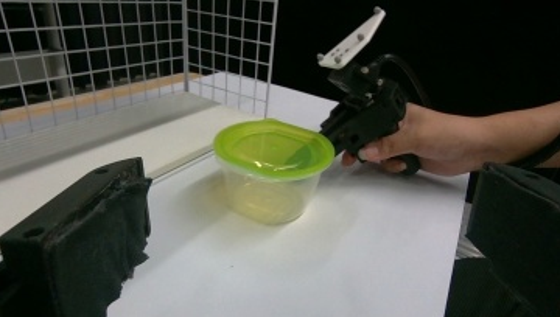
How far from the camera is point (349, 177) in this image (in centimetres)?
38.6

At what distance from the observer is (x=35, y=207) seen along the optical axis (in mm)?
260

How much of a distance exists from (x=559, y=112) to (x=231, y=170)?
0.320 metres

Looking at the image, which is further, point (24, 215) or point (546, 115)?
point (546, 115)

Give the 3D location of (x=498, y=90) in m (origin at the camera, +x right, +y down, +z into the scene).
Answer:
(0.459, -0.142, 0.710)

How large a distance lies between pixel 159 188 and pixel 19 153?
0.464 ft

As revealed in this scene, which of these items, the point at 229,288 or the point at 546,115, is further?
the point at 546,115

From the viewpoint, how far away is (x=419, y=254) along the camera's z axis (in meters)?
0.285

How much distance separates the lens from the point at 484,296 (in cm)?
31.2

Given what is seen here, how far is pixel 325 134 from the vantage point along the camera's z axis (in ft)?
1.159

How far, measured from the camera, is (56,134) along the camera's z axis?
36.7cm

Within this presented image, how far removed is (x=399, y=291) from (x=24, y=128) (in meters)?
0.417

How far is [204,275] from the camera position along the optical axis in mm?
239

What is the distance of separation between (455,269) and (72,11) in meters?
0.535

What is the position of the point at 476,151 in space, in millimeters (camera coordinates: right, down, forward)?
(199, -7, 342)

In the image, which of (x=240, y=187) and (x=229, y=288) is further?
(x=240, y=187)

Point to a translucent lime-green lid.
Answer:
(274, 146)

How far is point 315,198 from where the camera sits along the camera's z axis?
1.124 ft
